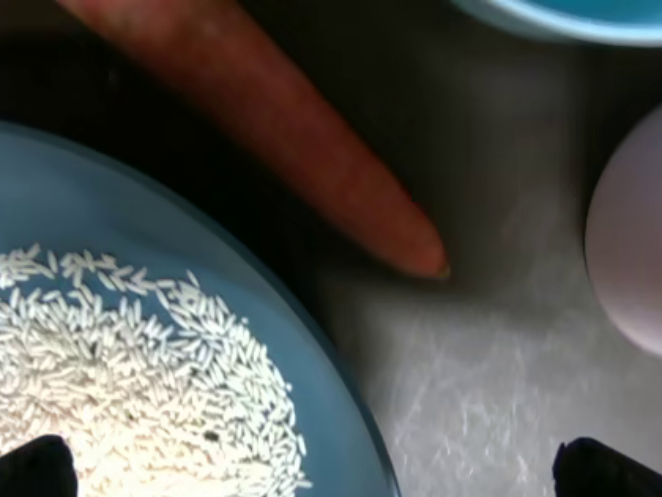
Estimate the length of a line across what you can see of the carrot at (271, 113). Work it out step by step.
True size ≈ 2.2 cm
Opposite edges: (245, 146), (303, 74)
Size in pixels = √((303 − 245)² + (146 − 74)²) = 92 px
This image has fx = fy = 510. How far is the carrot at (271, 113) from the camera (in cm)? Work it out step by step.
Distance from the camera = focal length × true size / size in pixels = 510 × 2.2 / 92 = 12.2 cm
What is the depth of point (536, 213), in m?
0.14
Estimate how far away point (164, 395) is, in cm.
15.4
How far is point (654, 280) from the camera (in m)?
0.11
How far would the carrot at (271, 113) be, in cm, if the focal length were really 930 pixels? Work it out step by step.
Distance from the camera = focal length × true size / size in pixels = 930 × 2.2 / 92 = 22.2 cm
